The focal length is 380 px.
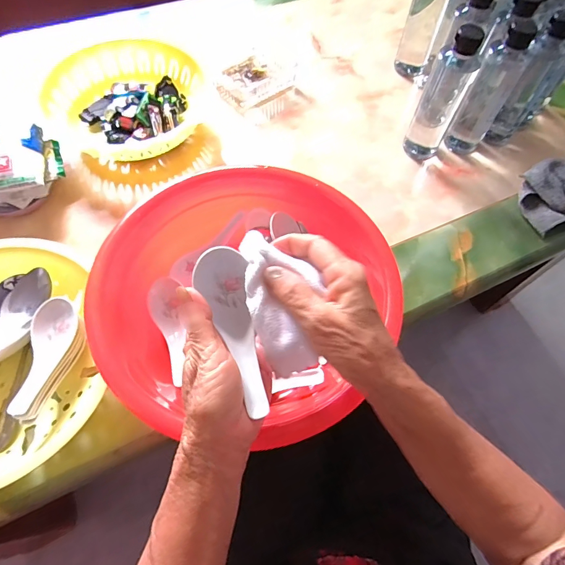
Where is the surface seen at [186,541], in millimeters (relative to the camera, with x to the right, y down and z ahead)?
(-63, 169, 242)

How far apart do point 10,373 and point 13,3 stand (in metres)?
0.935

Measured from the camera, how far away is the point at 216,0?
77.1cm

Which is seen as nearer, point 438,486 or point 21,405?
point 438,486

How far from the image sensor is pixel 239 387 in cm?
26.4

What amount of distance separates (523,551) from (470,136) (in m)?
0.549

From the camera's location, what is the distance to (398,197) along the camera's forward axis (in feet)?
1.864

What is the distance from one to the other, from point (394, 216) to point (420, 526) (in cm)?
39.5

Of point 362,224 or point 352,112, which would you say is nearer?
point 362,224

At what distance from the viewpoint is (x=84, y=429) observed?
0.392 metres

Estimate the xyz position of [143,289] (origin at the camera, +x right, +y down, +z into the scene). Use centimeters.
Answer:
(-15.4, 0.8, 41.8)

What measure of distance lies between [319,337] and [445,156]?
1.540 ft

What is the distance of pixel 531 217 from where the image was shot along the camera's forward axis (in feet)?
1.754

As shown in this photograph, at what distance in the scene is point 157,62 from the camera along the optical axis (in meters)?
0.615

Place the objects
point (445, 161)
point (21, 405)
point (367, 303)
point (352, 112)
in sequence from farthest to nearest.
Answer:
1. point (352, 112)
2. point (445, 161)
3. point (21, 405)
4. point (367, 303)

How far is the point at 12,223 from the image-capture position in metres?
0.512

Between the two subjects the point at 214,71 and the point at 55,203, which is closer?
the point at 55,203

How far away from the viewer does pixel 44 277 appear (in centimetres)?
42.2

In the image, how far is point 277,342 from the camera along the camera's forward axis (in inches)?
10.76

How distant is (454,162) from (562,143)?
0.206 m

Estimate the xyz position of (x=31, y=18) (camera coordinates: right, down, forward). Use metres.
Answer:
(-0.590, -0.622, 0.906)

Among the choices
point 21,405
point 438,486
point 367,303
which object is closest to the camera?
point 367,303

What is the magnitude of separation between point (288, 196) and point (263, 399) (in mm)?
262
